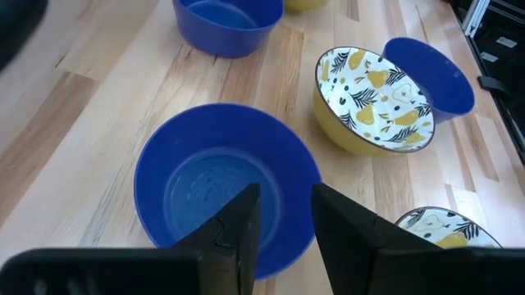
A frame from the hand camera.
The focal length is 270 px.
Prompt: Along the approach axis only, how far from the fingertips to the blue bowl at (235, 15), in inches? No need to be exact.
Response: I'd say 11 inches.

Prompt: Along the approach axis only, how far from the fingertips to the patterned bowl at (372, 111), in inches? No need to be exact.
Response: I'd say 8 inches.

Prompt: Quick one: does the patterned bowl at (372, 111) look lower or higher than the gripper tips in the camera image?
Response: The patterned bowl at (372, 111) is higher in the camera image.

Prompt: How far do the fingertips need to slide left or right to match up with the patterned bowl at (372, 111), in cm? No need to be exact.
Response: 11 centimeters to the right.

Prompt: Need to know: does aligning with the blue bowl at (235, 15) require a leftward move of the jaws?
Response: Yes.

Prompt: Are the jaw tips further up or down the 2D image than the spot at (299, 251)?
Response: In the 2D image, the jaw tips appear further up.

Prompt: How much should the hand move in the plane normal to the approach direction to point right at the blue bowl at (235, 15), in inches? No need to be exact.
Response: Move 2 inches to the left and 4 inches up.

